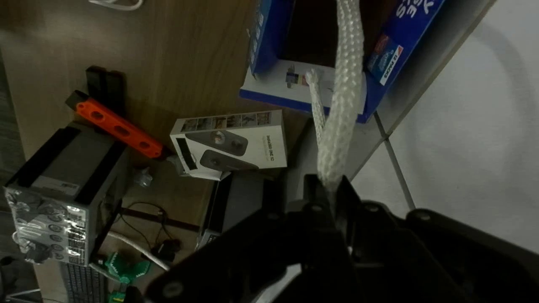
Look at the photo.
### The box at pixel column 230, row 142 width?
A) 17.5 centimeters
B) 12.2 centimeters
B

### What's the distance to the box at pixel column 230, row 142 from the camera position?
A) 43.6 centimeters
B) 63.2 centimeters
B

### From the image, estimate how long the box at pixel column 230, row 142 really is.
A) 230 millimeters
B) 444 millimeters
A

